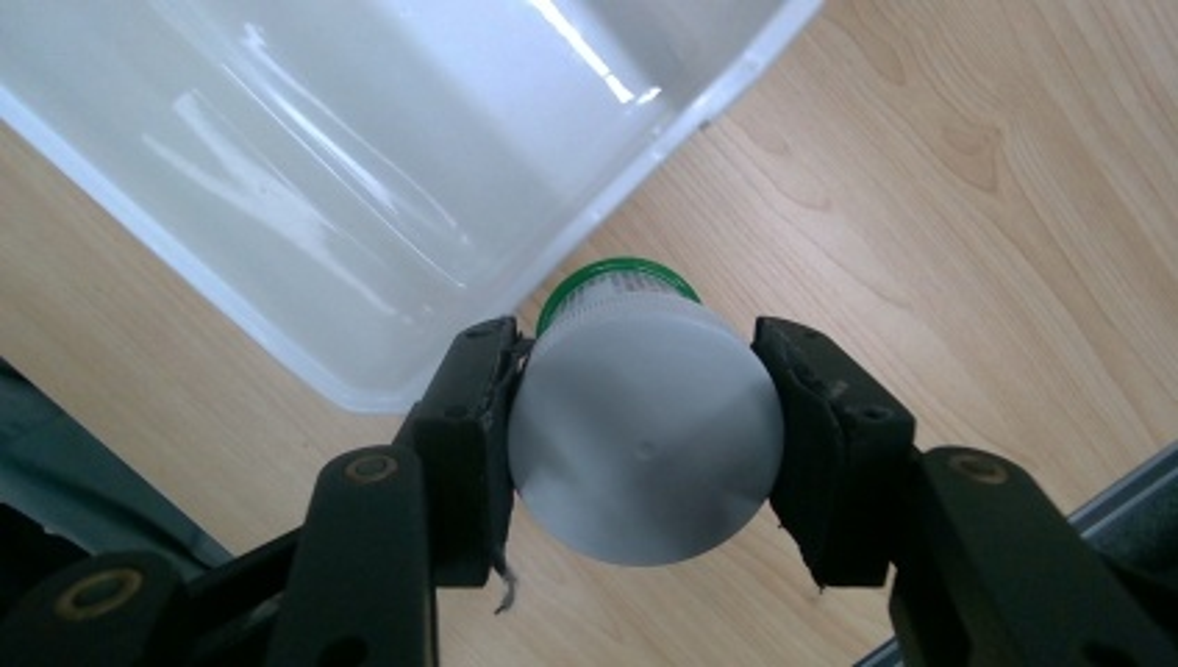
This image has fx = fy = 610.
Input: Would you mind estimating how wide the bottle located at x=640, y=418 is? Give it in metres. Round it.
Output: 0.04
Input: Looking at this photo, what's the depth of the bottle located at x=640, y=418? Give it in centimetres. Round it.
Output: 8
